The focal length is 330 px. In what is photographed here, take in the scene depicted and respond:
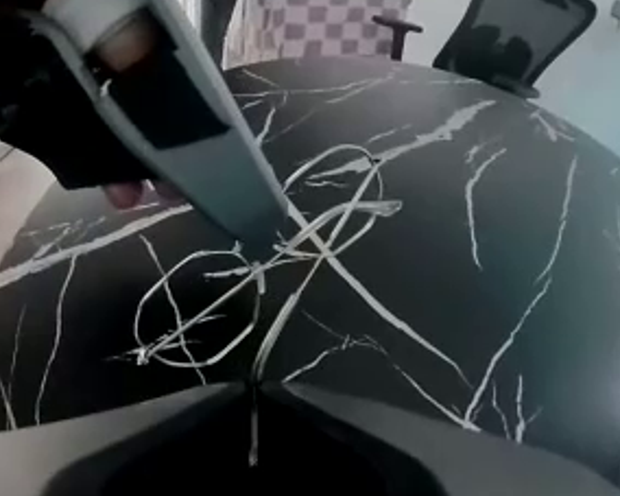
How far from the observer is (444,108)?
37.7 cm

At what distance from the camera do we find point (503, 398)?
152 millimetres

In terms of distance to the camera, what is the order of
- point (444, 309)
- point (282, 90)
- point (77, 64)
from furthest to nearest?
point (282, 90) > point (444, 309) > point (77, 64)

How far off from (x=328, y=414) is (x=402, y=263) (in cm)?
12.6

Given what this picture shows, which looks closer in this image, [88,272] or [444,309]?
[88,272]

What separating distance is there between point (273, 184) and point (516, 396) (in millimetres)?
163

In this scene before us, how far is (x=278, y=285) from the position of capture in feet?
0.560

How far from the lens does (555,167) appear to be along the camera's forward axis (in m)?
0.340

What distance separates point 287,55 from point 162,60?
1.358 metres

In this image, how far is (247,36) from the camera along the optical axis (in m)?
1.304

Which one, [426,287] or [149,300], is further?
[426,287]

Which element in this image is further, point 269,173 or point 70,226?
point 70,226

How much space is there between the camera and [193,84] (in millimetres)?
72

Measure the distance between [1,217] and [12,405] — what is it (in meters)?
1.356

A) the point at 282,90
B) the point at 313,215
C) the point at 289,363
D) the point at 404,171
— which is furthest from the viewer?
the point at 282,90

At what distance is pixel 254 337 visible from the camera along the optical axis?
14.9 cm

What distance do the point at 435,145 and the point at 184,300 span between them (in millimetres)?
268

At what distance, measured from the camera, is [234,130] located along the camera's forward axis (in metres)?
0.084

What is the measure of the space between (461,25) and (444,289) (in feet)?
5.163

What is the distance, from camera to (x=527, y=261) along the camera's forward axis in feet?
0.728

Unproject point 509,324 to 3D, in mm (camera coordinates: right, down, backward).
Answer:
(119, 46, -183)

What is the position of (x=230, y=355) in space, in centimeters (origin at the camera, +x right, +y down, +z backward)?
(-3.5, 4.9, -14.2)

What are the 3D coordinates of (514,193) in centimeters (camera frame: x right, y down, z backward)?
(18.6, -4.6, -27.8)
